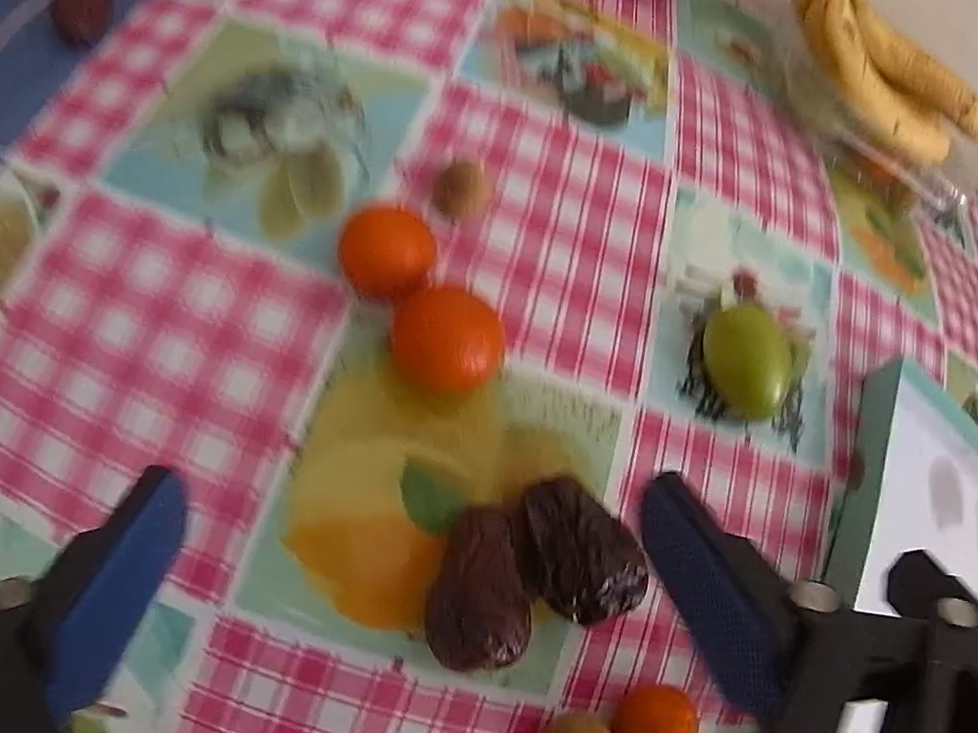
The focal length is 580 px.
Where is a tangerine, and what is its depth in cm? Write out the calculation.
Location: (385, 251)
Edges: (342, 272), (429, 228)
Apparent size = √((429 - 342)² + (272 - 228)²) = 97 px
True size ≈ 3.4 cm
Depth = focal length · true size / apparent size = 580 · 3.4 / 97 = 20.3 cm
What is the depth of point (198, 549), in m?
0.173
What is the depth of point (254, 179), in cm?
23.2
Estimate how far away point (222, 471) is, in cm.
18.5
